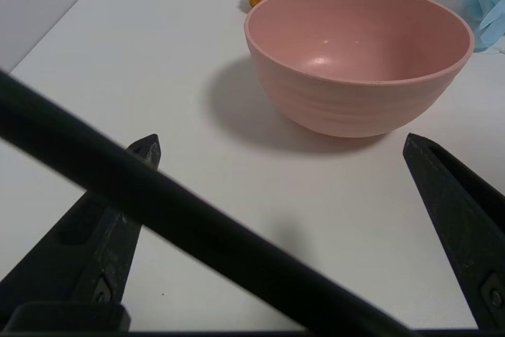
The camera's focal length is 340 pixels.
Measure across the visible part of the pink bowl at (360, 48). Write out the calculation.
Actual span ≈ 12.7 cm
Edges: (253, 60), (466, 60)
Apparent span = 466 − 253 = 213 px
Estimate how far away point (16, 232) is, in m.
0.207
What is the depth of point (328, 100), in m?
0.198
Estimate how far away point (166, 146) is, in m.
0.257
